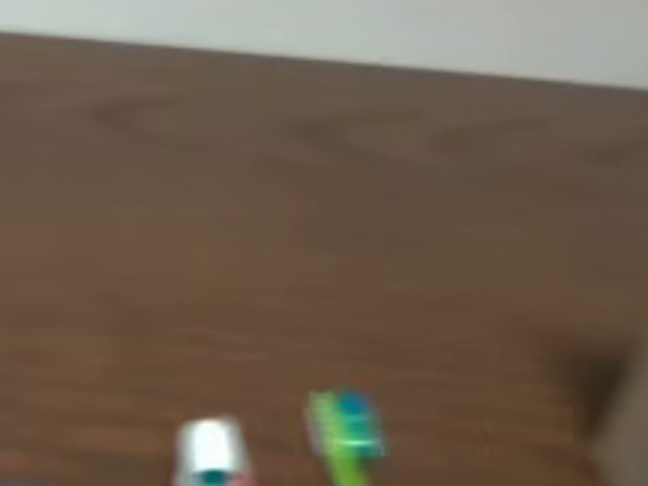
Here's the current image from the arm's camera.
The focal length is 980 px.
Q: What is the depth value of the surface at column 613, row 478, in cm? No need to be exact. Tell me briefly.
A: The surface at column 613, row 478 lies at roughly 38cm from the camera.
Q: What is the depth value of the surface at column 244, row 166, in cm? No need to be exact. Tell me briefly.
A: The surface at column 244, row 166 lies at roughly 50cm from the camera.
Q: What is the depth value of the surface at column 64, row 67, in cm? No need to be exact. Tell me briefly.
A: The surface at column 64, row 67 lies at roughly 55cm from the camera.
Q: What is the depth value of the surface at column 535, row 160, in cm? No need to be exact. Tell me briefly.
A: The surface at column 535, row 160 lies at roughly 58cm from the camera.
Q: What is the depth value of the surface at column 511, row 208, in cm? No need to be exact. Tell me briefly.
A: The surface at column 511, row 208 lies at roughly 53cm from the camera.
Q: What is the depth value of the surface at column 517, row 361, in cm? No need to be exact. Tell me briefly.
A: The surface at column 517, row 361 lies at roughly 42cm from the camera.
